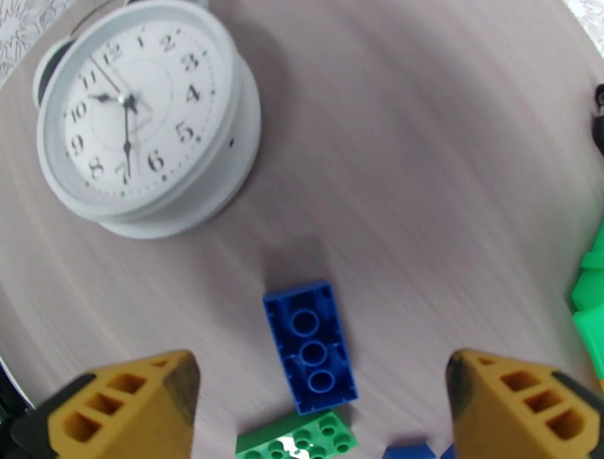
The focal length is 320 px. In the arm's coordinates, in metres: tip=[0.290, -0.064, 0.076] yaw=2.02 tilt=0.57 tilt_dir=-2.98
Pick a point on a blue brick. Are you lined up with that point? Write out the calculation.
Blue brick: pixel (310, 349)
Going straight down, the gripper lands at: (302, 332)
Error right in the picture: about 0.004 m
Error up in the picture: about -0.010 m
Picture right, in the arm's axes = (cos(yaw), sin(yaw)) = (cos(2.02), sin(2.02)) = (-0.434, 0.901)
Picture up, in the arm's axes = (-sin(yaw), cos(yaw)) = (-0.901, -0.434)
Move = error right * picture right + error up * picture up = 0.004 * (-0.434, 0.901) + (-0.010) * (-0.901, -0.434) = (0.007, 0.008) m
Target = tip + move = (0.290, -0.064) + (0.007, 0.008) = (0.297, -0.056) m
Distance to move = sqrt(0.007^2 + 0.008^2) = 0.011 m
Lined up (within 0.02 m)? 0.011 < 0.02, so yes
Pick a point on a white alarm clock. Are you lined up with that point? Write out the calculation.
White alarm clock: pixel (143, 113)
Going straight down, the gripper lands at: (302, 332)
Error right in the picture: about -0.071 m
Error up in the picture: about 0.093 m
Picture right, in the arm's axes = (cos(yaw), sin(yaw)) = (cos(2.02), sin(2.02)) = (-0.434, 0.901)
Picture up, in the arm's axes = (-sin(yaw), cos(yaw)) = (-0.901, -0.434)
Move = error right * picture right + error up * picture up = -0.071 * (-0.434, 0.901) + 0.093 * (-0.901, -0.434) = (-0.053, -0.104) m
Target = tip + move = (0.290, -0.064) + (-0.053, -0.104) = (0.237, -0.168) m
Distance to move = sqrt((-0.053)^2 + (-0.104)^2) = 0.117 m
Lined up (within 0.02 m)? 0.117 >= 0.02, so no
